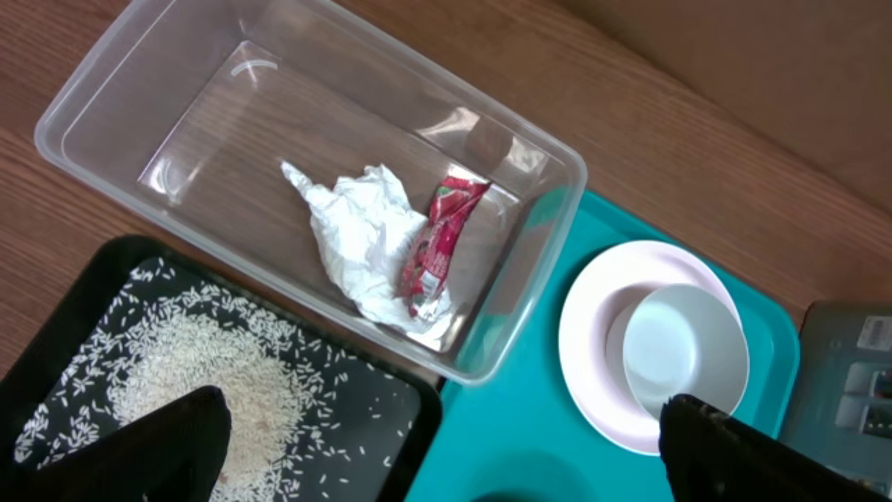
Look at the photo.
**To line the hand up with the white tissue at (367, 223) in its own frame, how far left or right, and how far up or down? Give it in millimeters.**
61 millimeters left / 60 millimeters down

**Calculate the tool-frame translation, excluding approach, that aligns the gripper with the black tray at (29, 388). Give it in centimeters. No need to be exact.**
29 centimeters left / 15 centimeters down

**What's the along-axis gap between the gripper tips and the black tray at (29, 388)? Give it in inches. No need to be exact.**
7 inches

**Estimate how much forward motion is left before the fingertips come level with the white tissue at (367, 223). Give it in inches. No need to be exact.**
10 inches

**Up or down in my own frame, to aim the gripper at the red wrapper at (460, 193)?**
down

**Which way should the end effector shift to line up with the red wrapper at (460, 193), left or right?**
right

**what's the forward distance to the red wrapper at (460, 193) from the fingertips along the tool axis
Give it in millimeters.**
309 millimeters

